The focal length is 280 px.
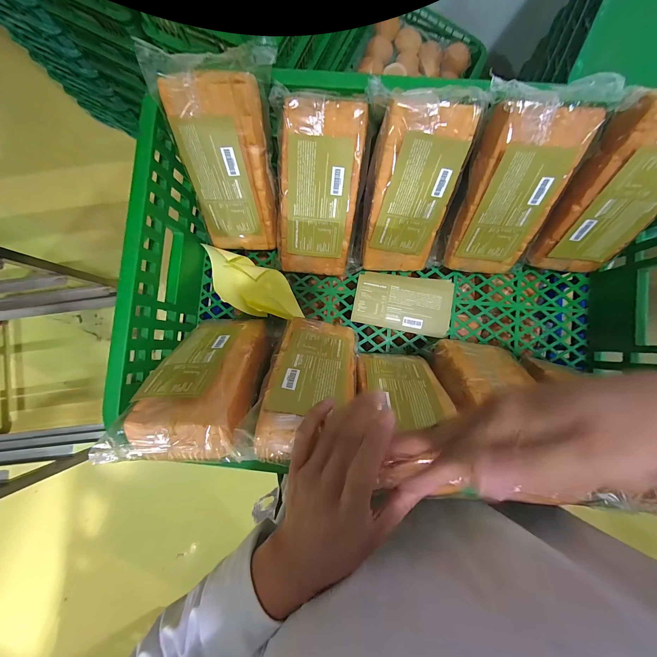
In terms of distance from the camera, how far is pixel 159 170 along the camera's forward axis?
12.58 inches

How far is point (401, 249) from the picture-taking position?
0.372 m

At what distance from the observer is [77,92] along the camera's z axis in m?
1.188

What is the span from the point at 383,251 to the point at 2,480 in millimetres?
1053

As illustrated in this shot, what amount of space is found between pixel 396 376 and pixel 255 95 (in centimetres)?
32.7

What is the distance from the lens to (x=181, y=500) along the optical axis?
1680mm

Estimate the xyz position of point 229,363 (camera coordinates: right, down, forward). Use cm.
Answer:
(-10.6, 3.8, 30.3)

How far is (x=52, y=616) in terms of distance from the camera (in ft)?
4.410

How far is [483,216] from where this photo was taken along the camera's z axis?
0.331m

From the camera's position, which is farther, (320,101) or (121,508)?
(121,508)

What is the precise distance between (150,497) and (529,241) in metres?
2.011

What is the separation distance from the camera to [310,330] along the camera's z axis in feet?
1.198

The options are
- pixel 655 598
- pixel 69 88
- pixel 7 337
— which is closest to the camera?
pixel 655 598

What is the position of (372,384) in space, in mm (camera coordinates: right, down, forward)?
(47, 61, 308)

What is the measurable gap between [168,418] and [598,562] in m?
0.343

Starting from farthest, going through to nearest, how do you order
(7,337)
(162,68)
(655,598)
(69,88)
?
(7,337), (69,88), (162,68), (655,598)

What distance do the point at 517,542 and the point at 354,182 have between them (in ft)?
1.223

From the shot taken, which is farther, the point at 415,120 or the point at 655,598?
the point at 415,120

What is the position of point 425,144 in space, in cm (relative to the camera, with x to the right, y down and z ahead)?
(9.7, -18.4, 28.3)

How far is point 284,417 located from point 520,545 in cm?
21.1

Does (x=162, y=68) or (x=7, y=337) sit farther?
(x=7, y=337)

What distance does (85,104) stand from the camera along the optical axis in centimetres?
125.1

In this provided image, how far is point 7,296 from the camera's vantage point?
1380 millimetres
